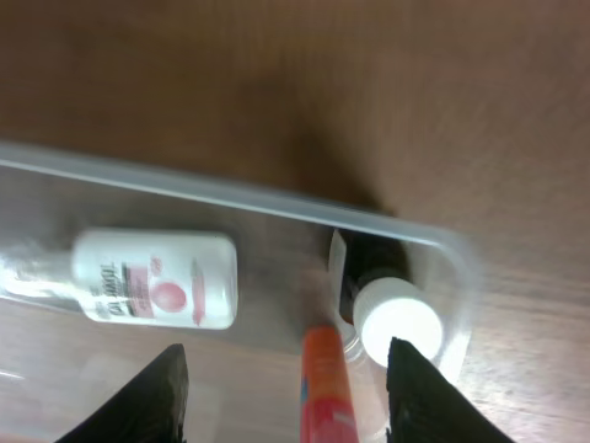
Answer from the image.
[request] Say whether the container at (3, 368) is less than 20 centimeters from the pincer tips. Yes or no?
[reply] No
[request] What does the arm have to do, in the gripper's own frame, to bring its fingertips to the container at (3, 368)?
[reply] 20.7 centimeters to the left, 15.8 centimeters down, 15.5 centimeters forward
